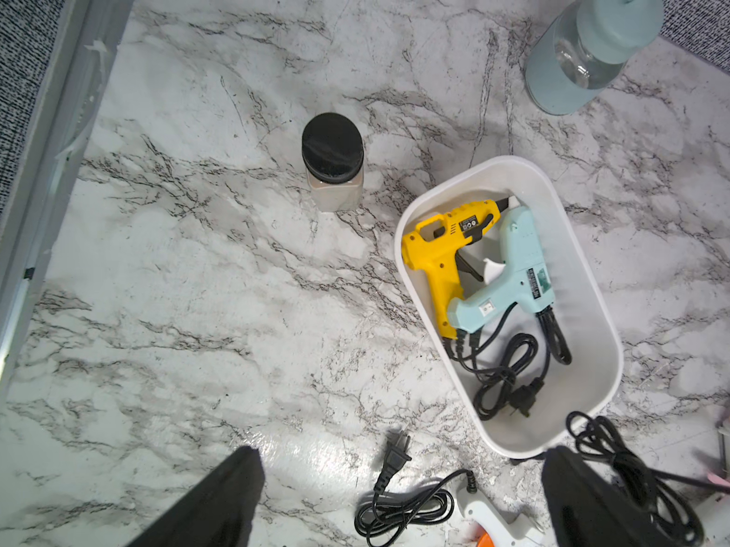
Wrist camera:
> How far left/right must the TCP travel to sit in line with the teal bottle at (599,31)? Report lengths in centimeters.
right: 16.7
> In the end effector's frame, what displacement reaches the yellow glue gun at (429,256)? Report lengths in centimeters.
right: 3.0, then down: 2.0, then forward: 20.4
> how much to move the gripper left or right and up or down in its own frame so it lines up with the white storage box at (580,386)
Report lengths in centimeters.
right: 18.6, then down: 14.1
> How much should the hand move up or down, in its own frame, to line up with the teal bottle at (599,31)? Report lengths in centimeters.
up: 14.7
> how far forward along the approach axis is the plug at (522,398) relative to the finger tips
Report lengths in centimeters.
17.9
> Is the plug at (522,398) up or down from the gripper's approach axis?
down
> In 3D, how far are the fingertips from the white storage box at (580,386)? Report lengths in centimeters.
29.3
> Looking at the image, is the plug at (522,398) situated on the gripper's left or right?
right
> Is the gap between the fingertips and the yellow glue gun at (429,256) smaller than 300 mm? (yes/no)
Yes
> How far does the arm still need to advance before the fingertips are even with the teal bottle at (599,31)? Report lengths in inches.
10.1
